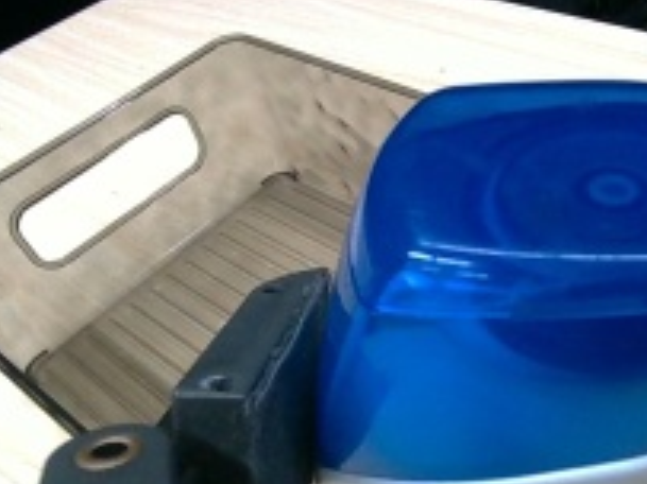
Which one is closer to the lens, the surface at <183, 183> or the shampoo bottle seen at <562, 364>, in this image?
shampoo bottle seen at <562, 364>
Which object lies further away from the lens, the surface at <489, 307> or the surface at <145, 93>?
surface at <145, 93>
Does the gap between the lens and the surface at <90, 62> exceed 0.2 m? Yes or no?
Yes.
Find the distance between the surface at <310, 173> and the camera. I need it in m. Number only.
0.346
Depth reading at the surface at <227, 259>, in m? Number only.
0.325
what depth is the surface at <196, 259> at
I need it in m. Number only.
0.330
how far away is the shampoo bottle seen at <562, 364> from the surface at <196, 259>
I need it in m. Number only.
0.278
